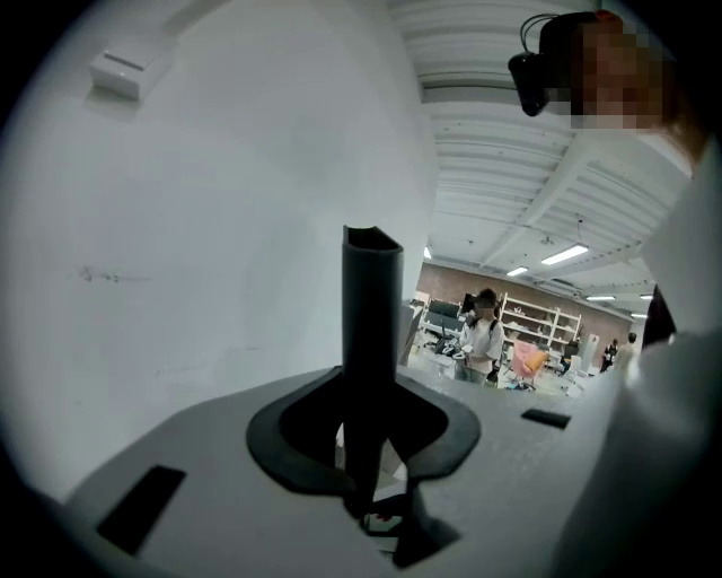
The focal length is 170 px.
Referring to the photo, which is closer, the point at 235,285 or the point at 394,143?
the point at 235,285

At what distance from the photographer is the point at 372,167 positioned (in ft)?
1.790

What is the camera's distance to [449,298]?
18.748 feet

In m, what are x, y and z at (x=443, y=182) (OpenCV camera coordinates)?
(1.164, -1.476, 2.029)

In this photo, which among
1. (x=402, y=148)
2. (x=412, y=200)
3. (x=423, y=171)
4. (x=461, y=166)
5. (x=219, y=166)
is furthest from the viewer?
(x=461, y=166)

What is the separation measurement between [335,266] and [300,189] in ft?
0.801

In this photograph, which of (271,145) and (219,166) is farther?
(271,145)

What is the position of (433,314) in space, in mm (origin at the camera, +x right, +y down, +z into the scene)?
(1561, 580, 3458)

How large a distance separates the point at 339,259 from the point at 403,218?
63.2 cm

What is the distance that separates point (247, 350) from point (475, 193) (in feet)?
9.597

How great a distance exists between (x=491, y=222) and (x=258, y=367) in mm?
3727

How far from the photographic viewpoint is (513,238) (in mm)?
2601

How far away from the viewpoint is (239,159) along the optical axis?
205mm

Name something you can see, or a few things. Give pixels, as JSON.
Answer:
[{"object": "dark tube", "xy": [371, 329]}]

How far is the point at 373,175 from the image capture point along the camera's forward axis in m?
0.568

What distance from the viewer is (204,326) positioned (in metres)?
0.225

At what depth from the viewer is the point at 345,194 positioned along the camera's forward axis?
1.523 ft

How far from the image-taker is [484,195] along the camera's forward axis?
194.9 centimetres
